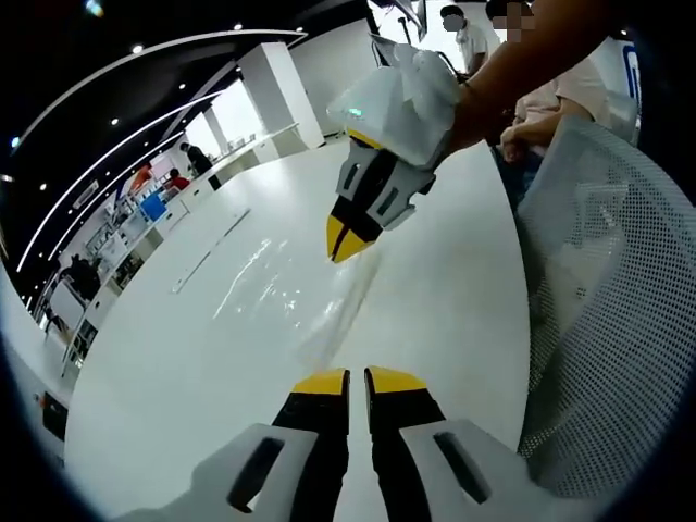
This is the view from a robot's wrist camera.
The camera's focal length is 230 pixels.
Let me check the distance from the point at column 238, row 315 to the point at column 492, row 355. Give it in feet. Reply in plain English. Looks like 1.0 feet.
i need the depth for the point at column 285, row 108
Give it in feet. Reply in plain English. The camera is 11.6 feet from the point at column 285, row 108.
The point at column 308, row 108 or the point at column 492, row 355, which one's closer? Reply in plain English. Pretty sure it's the point at column 492, row 355.
